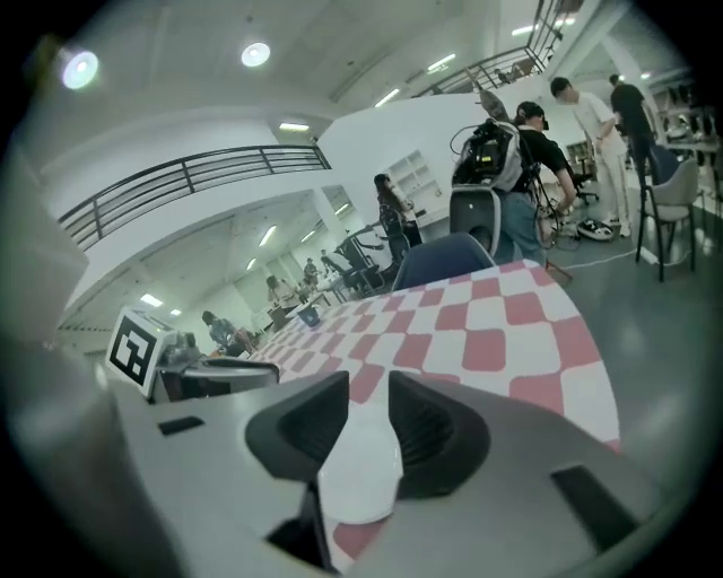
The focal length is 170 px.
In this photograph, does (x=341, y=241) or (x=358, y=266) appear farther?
(x=341, y=241)

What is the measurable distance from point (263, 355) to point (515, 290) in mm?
969

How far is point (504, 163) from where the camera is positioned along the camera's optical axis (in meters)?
0.540

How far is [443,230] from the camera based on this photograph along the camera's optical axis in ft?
10.061

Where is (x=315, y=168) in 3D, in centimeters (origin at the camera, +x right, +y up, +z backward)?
(-128.0, 287.3, -352.1)

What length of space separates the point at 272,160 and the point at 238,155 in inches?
26.79

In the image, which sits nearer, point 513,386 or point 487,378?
point 513,386

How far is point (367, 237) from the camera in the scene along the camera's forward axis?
297.1cm

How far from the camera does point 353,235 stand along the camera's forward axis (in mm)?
2876

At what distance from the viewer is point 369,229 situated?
296.7 cm

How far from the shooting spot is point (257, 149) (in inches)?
95.65

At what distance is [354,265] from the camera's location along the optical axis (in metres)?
2.770

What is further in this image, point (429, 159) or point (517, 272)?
point (429, 159)

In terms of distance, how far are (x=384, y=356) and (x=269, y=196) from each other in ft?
10.586

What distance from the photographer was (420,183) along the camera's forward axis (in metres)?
2.816

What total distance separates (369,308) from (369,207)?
358.1 centimetres

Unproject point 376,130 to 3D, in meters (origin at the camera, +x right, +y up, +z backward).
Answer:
(0.151, 3.075, -2.622)
